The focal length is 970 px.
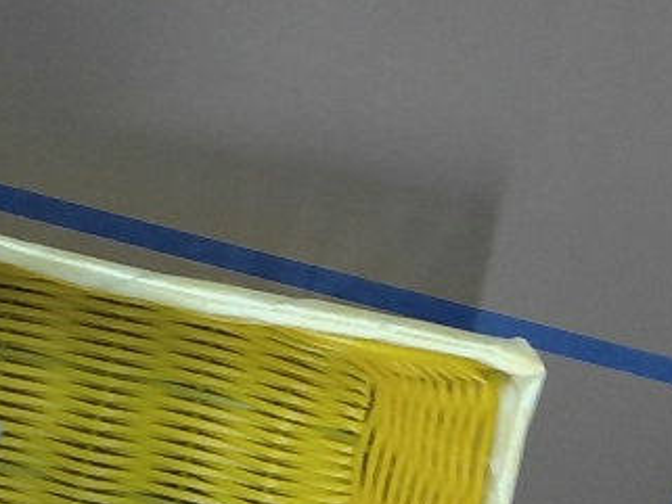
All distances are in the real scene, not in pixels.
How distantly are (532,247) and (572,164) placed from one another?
3.5 cm

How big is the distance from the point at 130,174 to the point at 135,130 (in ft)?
0.05

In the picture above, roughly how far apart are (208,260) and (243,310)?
0.234 ft

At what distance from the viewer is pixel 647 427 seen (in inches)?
15.89

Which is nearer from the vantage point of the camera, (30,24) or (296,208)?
(30,24)

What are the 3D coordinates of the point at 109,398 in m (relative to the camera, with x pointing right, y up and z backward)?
(-0.084, -0.055, -0.361)

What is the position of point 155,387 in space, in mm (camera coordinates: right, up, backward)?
(-67, -51, -363)

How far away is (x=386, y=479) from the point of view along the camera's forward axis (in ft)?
1.21

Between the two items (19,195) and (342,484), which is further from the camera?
(342,484)

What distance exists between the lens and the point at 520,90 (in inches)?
14.47

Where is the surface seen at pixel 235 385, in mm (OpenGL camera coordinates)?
(-38, -50, -367)

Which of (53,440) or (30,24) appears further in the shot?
(53,440)

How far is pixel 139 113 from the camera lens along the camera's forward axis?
34.9 cm

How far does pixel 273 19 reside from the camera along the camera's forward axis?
1.144 ft

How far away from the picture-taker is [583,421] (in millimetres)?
399

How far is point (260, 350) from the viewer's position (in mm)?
366

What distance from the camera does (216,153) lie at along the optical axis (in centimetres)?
35.7

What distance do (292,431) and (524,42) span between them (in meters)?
0.17

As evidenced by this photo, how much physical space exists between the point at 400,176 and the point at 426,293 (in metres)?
0.05

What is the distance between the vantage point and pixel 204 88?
1.150ft

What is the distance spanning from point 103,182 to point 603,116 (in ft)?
0.62
